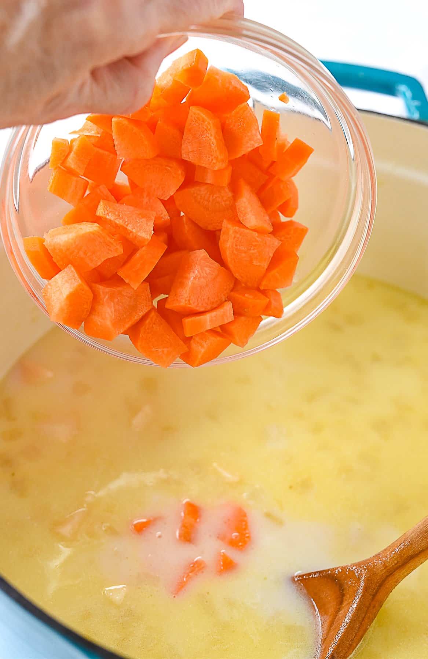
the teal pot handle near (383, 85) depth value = 21.7 in
